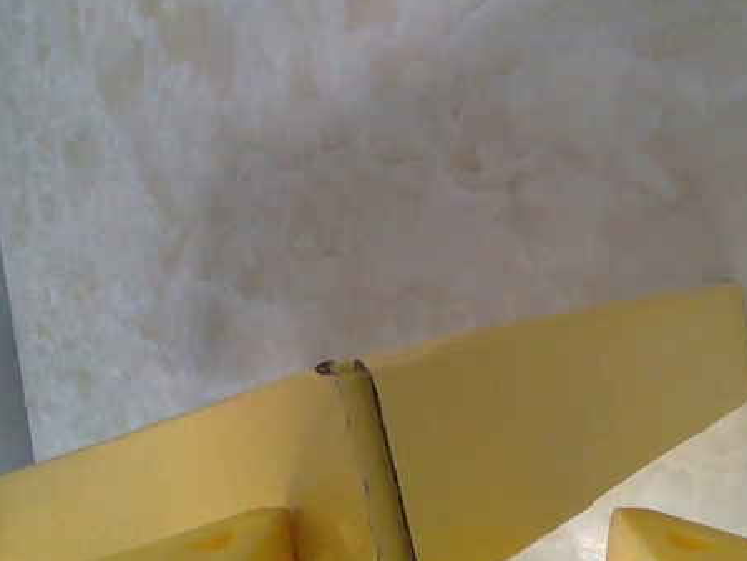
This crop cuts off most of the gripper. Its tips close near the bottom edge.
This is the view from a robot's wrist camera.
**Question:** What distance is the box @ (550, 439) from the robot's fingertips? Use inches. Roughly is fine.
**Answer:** 1 in

